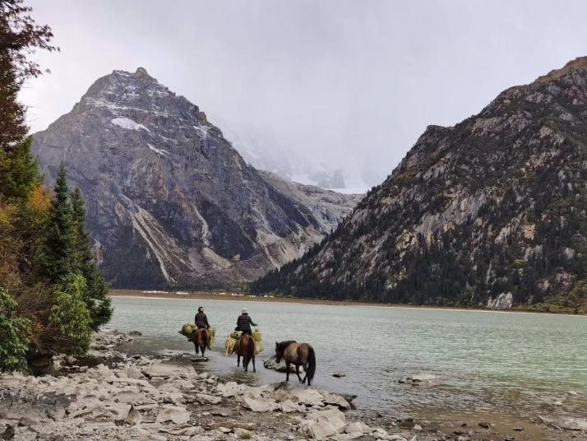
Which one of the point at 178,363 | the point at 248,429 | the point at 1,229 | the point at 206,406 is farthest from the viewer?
the point at 178,363

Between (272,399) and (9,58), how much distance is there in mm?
19283

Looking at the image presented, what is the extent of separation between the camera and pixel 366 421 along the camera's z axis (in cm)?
2208

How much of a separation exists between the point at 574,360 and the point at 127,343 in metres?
44.4

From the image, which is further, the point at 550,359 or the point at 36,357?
the point at 550,359

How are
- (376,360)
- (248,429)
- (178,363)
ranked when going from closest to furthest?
(248,429)
(178,363)
(376,360)

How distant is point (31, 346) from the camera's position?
28.5 meters

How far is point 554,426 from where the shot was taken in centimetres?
2175

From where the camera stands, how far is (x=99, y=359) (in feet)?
125

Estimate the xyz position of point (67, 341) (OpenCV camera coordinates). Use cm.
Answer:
(-1466, 785, 3206)

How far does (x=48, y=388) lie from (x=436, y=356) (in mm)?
36369

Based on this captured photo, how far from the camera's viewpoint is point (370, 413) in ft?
77.9

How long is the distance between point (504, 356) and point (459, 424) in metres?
31.6

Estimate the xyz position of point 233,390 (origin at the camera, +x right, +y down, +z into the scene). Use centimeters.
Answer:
(-312, 888, 2591)

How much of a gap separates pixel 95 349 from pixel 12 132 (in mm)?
24911

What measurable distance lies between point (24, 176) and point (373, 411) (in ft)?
131

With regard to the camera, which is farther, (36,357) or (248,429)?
(36,357)

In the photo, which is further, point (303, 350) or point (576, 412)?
point (303, 350)

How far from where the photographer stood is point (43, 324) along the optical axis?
102ft

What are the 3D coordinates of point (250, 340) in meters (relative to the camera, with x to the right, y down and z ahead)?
(-3.08, 8.55, 35.41)

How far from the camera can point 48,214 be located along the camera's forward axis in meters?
35.3

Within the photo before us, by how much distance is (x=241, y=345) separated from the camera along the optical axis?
3638 centimetres

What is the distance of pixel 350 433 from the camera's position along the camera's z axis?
18.9 metres
